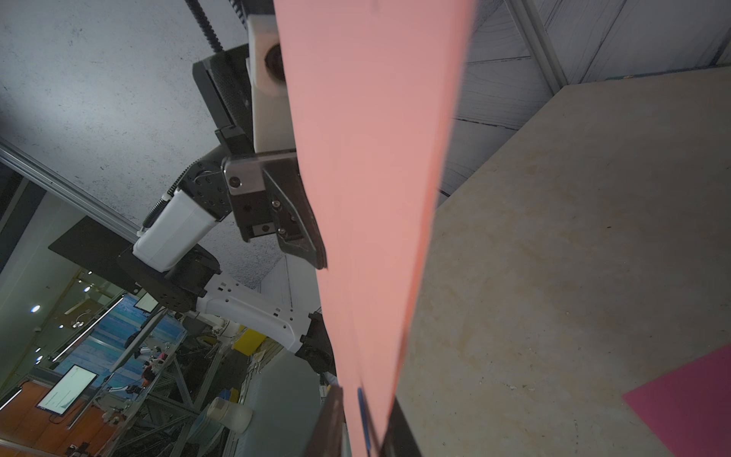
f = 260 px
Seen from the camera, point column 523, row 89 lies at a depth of 0.617 m.
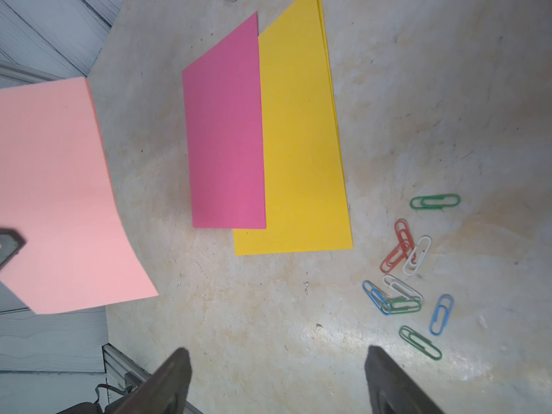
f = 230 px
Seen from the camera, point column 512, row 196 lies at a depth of 0.130 m.
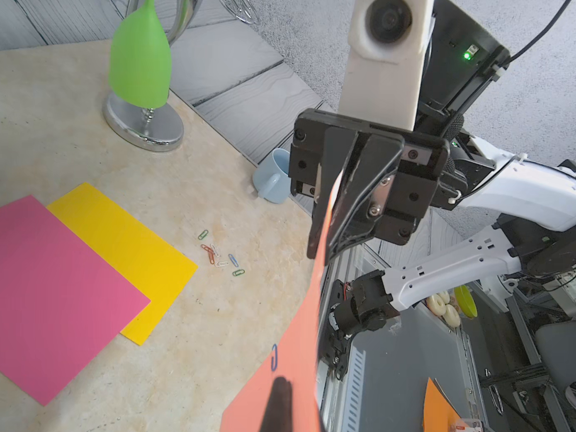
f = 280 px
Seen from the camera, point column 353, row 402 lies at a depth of 0.501 m.
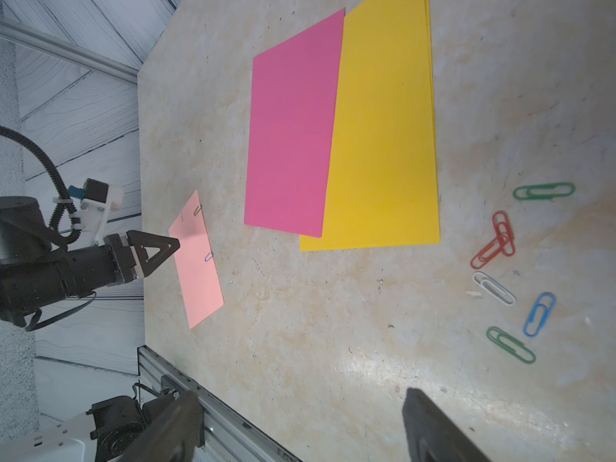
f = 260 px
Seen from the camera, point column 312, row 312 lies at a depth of 0.290 m.
